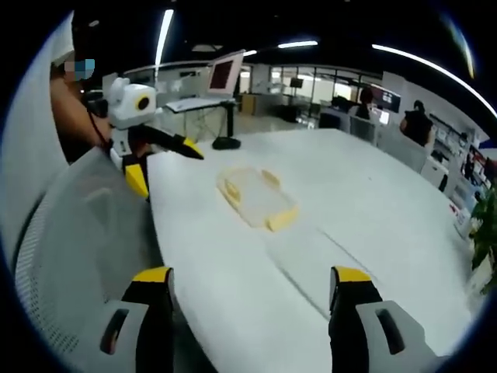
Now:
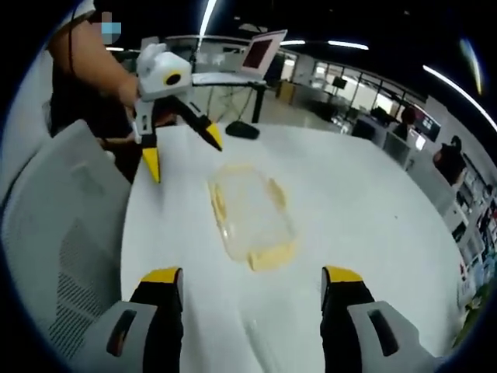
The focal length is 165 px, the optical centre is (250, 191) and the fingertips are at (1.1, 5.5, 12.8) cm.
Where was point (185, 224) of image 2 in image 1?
[208, 213]
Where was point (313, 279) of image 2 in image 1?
[317, 230]
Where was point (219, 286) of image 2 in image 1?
[250, 246]
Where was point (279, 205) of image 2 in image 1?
[275, 185]
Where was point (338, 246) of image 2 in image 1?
[329, 206]
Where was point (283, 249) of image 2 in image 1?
[288, 212]
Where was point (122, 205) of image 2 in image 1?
[142, 221]
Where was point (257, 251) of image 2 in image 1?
[271, 218]
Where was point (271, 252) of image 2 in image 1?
[279, 216]
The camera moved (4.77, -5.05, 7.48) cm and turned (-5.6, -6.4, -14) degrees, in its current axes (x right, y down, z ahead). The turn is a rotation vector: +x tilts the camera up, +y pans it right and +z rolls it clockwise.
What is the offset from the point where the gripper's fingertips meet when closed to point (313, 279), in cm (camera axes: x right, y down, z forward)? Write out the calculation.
In image 1: (317, 230)
Lens distortion: too large to triangulate
Depth ≈ 19.1 cm
Right of the camera ≈ 8.6 cm
Down from the camera ≈ 12.1 cm
Offset = (right, down, depth) - fingertips = (8.6, 12.1, 19.1) - (1.1, 5.5, 12.8) = (7.5, 6.6, 6.3) cm
Between the fingers? no
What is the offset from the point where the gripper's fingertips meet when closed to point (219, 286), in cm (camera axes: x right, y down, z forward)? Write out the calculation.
In image 1: (250, 246)
Lens distortion: too large to triangulate
Depth ≈ 17.0 cm
Right of the camera ≈ -3.7 cm
Down from the camera ≈ 11.3 cm
Offset = (right, down, depth) - fingertips = (-3.7, 11.3, 17.0) - (1.1, 5.5, 12.8) = (-4.8, 5.8, 4.2) cm
Between the fingers? no
